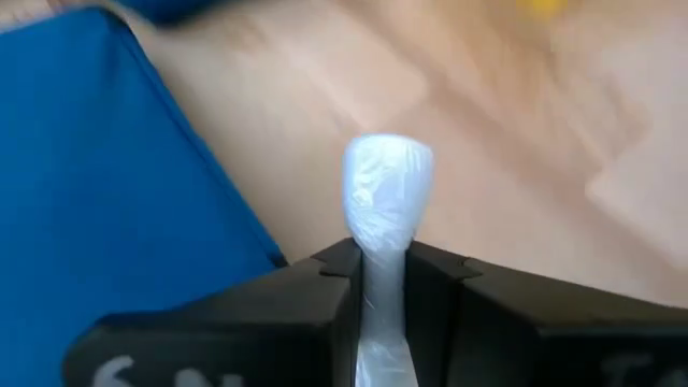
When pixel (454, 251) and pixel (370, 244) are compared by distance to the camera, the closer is pixel (370, 244).
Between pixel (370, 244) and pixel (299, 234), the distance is 7.6cm.
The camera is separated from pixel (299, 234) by 15.9cm.
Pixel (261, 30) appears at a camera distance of 20.0cm.
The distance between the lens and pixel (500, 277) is 6.0cm.
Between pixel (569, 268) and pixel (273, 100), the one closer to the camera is pixel (569, 268).
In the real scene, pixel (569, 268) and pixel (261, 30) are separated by 19.4cm, point to point.
